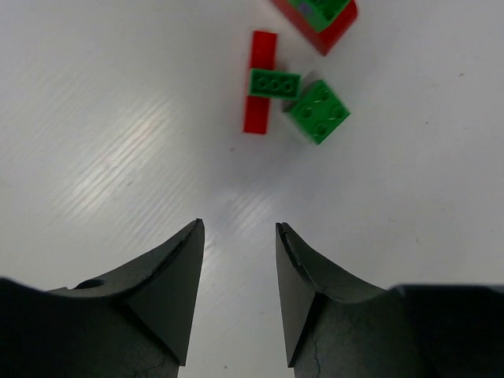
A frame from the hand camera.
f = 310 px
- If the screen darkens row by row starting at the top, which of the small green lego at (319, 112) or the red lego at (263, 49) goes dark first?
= the red lego
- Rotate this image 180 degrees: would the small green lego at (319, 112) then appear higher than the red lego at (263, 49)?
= yes
